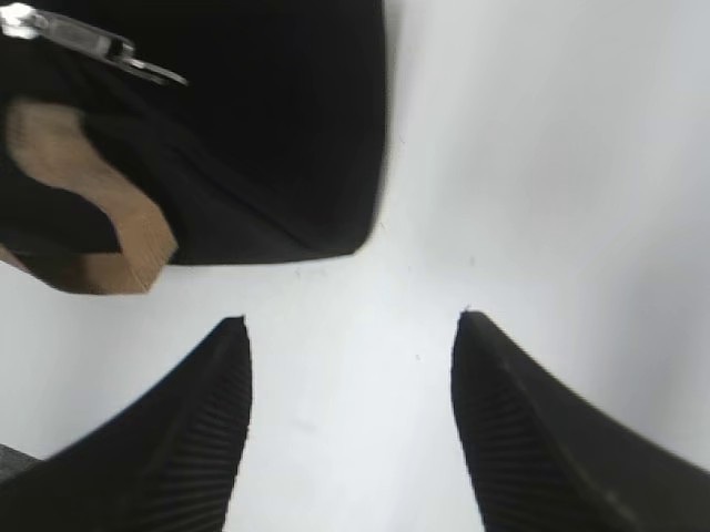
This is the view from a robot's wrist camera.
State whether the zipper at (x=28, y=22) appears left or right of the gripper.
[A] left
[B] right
A
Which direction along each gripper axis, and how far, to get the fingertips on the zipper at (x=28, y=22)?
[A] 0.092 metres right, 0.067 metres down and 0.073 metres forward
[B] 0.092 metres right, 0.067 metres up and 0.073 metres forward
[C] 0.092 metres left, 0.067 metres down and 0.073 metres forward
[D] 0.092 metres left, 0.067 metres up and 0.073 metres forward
D
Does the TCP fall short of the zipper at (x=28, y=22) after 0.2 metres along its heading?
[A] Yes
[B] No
B
